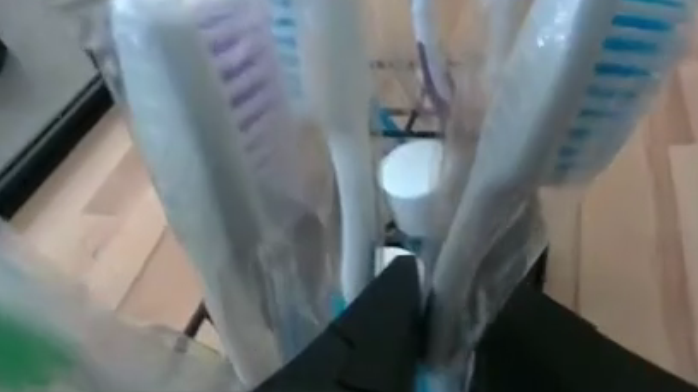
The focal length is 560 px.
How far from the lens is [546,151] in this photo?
8.0cm

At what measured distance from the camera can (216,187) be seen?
0.093m

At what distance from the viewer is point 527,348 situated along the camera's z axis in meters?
0.070

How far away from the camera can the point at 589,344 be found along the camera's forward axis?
6.8 centimetres

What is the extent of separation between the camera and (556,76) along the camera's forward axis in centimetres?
7.3

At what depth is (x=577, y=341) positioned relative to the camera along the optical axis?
6.9cm

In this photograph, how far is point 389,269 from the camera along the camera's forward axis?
10.0 centimetres

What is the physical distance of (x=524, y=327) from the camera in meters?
0.075

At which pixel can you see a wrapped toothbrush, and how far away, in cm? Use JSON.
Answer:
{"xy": [527, 165], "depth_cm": 8.0}
